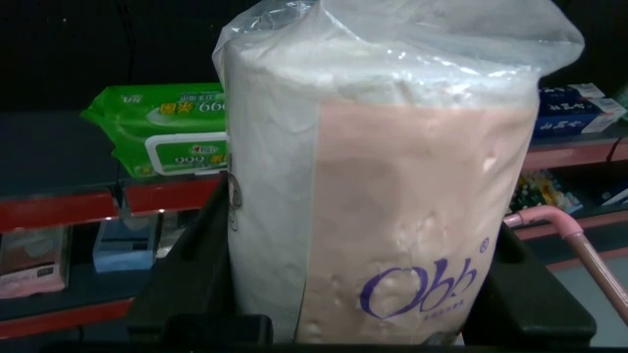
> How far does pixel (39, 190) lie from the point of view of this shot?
14.4 inches
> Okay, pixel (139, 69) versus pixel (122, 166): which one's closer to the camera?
Pixel (122, 166)
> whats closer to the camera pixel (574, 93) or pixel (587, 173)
Pixel (574, 93)
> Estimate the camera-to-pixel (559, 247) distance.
44.5 inches
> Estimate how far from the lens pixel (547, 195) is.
39.9 inches
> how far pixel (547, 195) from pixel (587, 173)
7.8 inches
